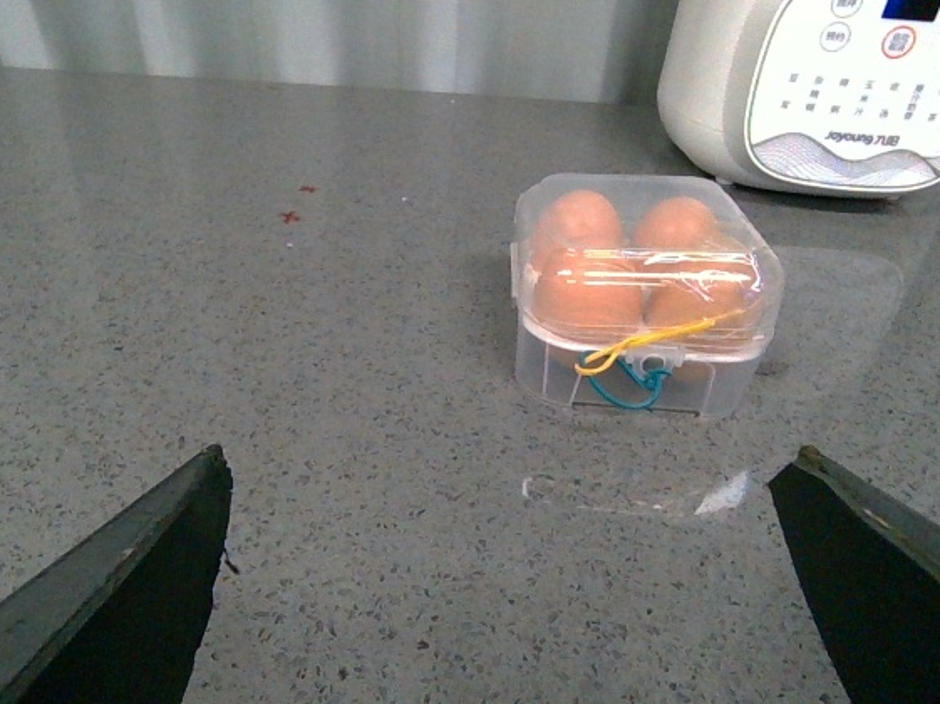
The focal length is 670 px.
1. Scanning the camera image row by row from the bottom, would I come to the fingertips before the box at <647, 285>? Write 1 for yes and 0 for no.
1.
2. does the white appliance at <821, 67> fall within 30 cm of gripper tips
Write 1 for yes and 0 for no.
0
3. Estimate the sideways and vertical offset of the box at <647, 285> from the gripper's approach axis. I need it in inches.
2.6 in to the right, 1.6 in down.
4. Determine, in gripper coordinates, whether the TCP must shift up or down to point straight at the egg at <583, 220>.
Down.
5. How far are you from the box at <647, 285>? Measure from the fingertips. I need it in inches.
6.5 in.
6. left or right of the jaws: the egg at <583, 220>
Right.
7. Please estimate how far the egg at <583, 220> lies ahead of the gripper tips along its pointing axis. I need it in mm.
196 mm.
